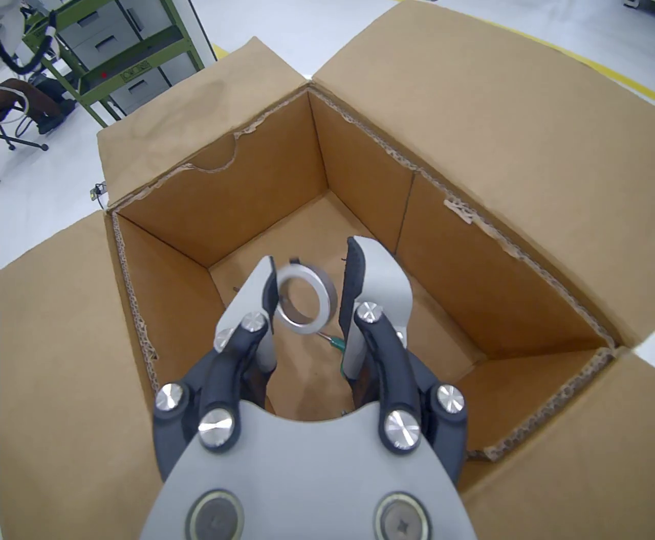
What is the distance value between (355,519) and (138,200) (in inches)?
10.83

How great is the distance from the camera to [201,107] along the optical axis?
247 millimetres

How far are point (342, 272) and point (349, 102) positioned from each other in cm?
18.5

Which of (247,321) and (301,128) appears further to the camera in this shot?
(301,128)

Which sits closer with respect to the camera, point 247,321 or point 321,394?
point 247,321

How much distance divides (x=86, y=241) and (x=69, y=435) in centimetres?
15.1

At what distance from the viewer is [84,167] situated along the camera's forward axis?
154.3 centimetres

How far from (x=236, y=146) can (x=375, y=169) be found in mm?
138

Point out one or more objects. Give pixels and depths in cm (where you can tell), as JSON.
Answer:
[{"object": "silver ring", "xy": [301, 327]}, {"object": "box", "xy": [357, 169], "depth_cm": 24.5}]

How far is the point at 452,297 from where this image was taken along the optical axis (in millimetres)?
240

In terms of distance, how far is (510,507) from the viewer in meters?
0.099

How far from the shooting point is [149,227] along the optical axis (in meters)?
0.252

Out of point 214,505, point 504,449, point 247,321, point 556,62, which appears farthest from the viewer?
point 556,62

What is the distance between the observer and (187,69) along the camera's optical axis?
1.390 m

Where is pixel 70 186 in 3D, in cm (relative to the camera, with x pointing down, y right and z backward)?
(-47.8, -161.1, -149.2)

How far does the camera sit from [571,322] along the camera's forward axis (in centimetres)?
12.7

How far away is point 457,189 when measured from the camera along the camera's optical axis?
15.1 cm

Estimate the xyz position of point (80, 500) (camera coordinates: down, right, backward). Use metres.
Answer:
(0.138, -0.136, -0.118)
